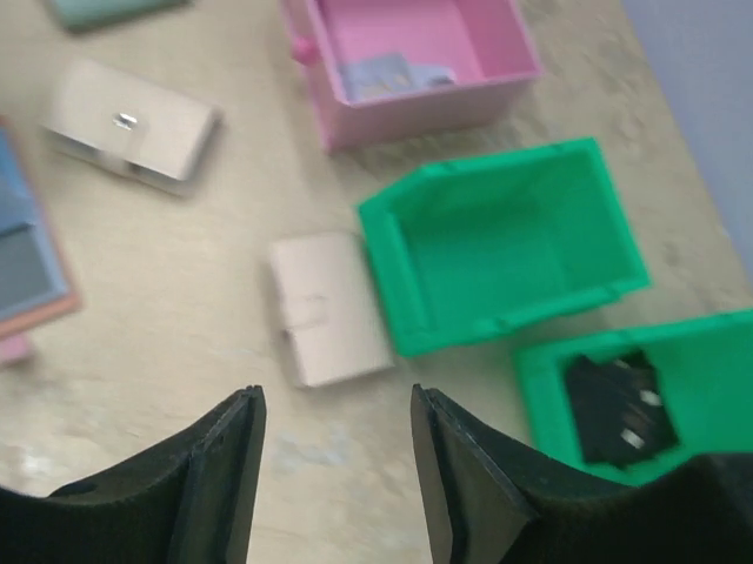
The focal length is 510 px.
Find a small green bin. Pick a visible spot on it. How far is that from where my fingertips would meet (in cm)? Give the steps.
Where the fingertips would meet: at (337, 413), depth ≈ 14.6 cm
Small green bin: at (504, 249), depth ≈ 43.3 cm
Forward = object depth - fingertip depth = 43.3 - 14.6 = 28.7 cm
Right of the fingertips ≈ 13.7 cm
Down from the fingertips ≈ -6.8 cm
Straight-line distance = sqrt(forward^2 + right^2 + down^2) = sqrt(28.7^2 + 13.7^2 + (-6.8)^2) = 32.5 cm
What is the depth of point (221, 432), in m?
0.10
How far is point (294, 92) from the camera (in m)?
0.43
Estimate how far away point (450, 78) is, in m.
0.46
